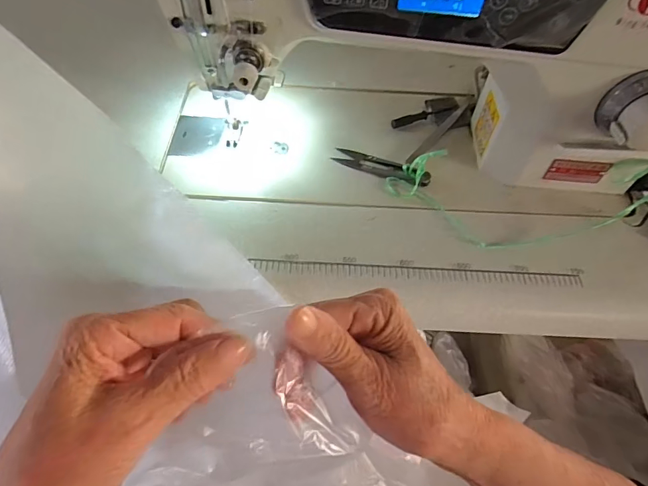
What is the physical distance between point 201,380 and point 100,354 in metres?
0.043

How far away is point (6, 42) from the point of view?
296mm

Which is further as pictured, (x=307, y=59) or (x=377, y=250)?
(x=307, y=59)

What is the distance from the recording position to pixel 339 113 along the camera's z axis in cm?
47.8

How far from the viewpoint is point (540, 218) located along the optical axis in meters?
0.404

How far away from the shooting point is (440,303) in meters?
0.366

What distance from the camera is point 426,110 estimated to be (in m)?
0.478

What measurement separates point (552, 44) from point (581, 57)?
28 mm

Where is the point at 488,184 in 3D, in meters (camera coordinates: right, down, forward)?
(0.165, -0.059, 0.432)

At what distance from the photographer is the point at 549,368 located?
0.876 metres

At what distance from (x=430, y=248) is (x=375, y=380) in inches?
7.82

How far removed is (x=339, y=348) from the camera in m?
0.203

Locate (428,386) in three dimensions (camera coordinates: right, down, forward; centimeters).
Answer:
(5.1, 7.0, 21.0)

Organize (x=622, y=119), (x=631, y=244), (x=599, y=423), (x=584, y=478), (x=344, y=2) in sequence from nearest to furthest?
(x=584, y=478) → (x=344, y=2) → (x=622, y=119) → (x=631, y=244) → (x=599, y=423)

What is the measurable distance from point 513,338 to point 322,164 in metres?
0.706

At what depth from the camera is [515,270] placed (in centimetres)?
37.7

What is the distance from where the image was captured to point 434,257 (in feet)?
1.238

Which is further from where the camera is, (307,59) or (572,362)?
(572,362)

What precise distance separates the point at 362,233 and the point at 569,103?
197 millimetres

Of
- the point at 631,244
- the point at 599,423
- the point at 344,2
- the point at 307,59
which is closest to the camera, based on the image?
the point at 344,2

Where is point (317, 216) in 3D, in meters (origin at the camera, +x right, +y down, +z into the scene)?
(-0.006, -0.024, 0.396)

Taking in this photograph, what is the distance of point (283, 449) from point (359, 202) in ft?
0.806

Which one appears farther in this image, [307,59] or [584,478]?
[307,59]
